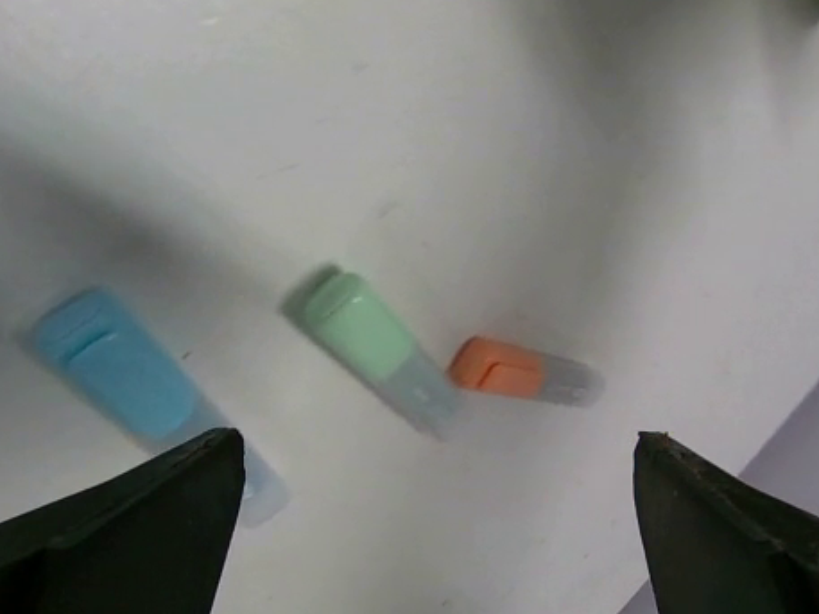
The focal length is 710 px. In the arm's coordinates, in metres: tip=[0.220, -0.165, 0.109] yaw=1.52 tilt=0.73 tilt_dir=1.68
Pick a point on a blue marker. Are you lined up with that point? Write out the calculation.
Blue marker: at (88, 337)
Where the gripper would land if lowered straight down: (220, 248)
Error right in the picture: about -0.042 m
Error up in the picture: about -0.002 m
Picture right, in the arm's axes = (cos(yaw), sin(yaw)) = (cos(1.52), sin(1.52)) = (0.051, 0.999)
Picture up, in the arm's axes = (-sin(yaw), cos(yaw)) = (-0.999, 0.051)
Move = error right * picture right + error up * picture up = -0.042 * (0.051, 0.999) + (-0.002) * (-0.999, 0.051) = (0.000, -0.042) m
New position = tip + move = (0.220, -0.165) + (0.000, -0.042) = (0.220, -0.207) m
Length of the move = sqrt(0.000^2 + (-0.042)^2) = 0.042 m
Lined up (within 0.02 m)? 0.042 >= 0.02, so no
